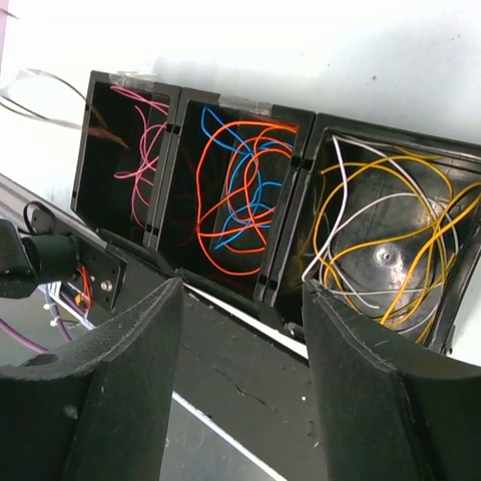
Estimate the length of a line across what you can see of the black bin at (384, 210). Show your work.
True size ≈ 11.9 cm
Opposite edges: (290, 206), (475, 263)
Apparent size = sqrt((475 - 290)^2 + (263 - 206)^2) = 194 px
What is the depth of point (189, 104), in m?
0.320
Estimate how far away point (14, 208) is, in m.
0.614
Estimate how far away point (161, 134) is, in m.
0.436
